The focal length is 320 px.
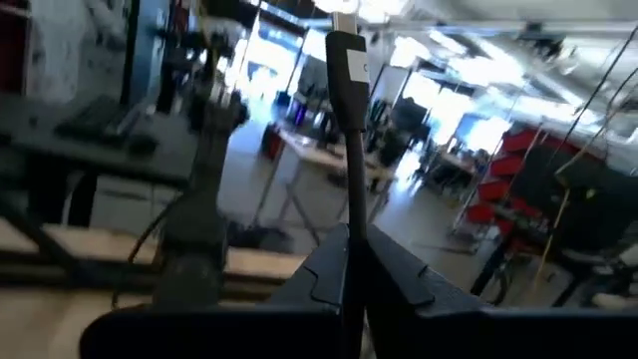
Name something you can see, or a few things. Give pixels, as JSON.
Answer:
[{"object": "cable", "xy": [355, 203]}]

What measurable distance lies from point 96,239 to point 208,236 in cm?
43.2

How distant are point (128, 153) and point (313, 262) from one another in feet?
3.579

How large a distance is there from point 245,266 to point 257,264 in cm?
3.5

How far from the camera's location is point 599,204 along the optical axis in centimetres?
194.6

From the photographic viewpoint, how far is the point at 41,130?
918mm

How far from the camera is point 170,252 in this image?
37.5 cm

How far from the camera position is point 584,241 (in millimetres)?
2004

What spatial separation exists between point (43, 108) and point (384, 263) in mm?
1368

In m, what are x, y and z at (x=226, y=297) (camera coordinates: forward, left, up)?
(0.673, 0.195, -0.241)

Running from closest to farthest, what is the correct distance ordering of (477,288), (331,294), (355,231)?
(331,294) → (355,231) → (477,288)

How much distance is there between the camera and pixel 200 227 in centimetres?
40.4

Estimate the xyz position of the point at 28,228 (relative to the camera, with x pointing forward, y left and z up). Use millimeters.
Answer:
(512, 465, -75)

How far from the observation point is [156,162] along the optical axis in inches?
39.49

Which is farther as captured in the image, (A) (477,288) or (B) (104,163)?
(A) (477,288)

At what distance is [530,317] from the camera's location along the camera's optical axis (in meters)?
0.035

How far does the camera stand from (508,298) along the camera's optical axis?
2.759 metres
